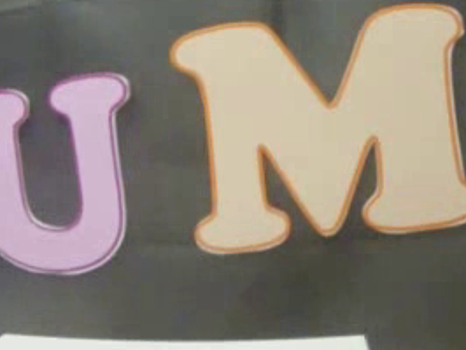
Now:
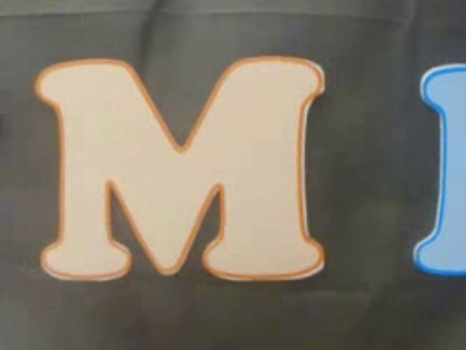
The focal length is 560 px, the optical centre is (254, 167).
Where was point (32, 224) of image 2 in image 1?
[179, 201]
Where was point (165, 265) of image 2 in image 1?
[325, 226]
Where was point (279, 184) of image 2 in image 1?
[432, 130]
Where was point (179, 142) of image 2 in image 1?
[328, 98]
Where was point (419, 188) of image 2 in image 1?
out of view
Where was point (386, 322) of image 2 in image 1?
out of view
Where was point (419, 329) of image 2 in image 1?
out of view
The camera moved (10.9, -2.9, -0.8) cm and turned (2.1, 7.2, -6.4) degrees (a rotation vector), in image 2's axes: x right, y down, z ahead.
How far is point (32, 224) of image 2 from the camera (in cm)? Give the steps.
Same point in image 1: (179, 201)
Lens distortion: too large to triangulate
Depth ~ 71.0 cm
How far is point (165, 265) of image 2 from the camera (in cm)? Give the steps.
Same point in image 1: (325, 226)
Lens distortion: too large to triangulate
Depth ~ 70.1 cm
